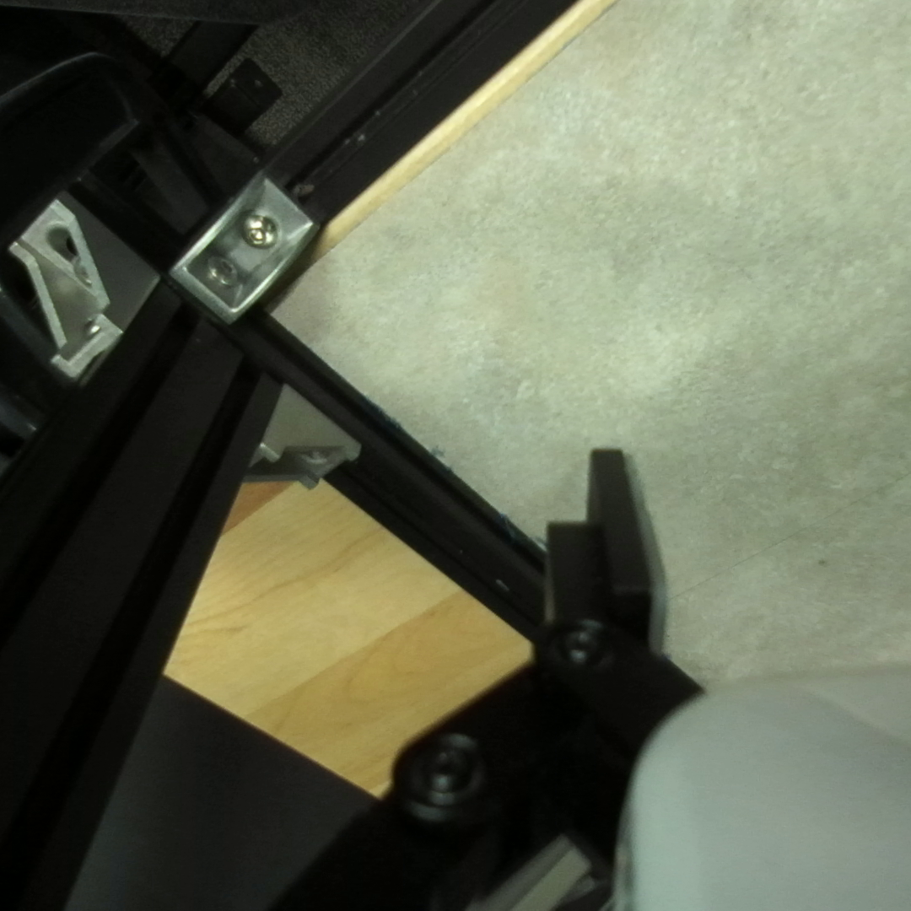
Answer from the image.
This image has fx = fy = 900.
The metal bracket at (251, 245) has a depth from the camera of 23.1 cm.
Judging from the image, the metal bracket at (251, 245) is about 3.4 cm long.
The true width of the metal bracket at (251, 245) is 2.0 cm.
